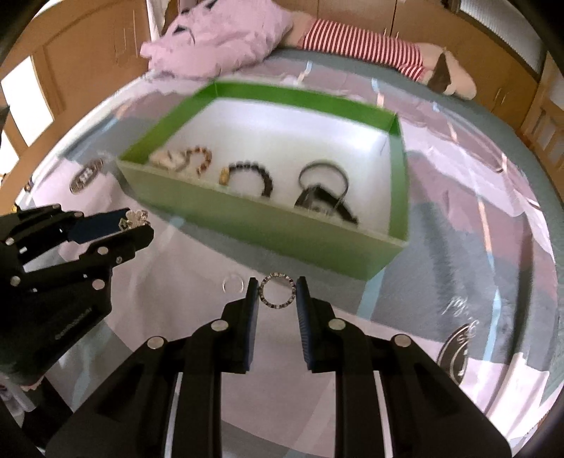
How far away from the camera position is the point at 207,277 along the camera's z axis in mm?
186

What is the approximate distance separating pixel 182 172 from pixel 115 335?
175mm

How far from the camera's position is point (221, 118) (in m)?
0.318

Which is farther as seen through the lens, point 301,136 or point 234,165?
point 301,136

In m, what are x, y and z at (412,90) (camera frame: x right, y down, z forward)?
(0.431, -0.446, 0.492)

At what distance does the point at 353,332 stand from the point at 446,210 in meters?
0.252

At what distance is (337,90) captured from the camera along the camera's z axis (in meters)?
0.401

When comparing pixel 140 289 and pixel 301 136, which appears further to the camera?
pixel 301 136

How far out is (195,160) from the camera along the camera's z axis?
0.266m

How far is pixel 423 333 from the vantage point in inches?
6.02

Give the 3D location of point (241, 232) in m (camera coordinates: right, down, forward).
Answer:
(-0.033, 0.003, 0.190)

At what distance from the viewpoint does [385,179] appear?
0.219 m

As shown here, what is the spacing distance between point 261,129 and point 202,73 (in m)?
0.319

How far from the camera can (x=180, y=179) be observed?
153 millimetres

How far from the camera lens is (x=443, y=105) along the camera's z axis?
470 mm

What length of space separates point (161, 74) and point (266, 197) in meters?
0.689

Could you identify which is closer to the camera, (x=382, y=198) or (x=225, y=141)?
(x=382, y=198)

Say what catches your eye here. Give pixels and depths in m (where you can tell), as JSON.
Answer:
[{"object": "box", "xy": [268, 226], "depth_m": 0.163}, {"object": "studded ring", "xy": [277, 291]}]
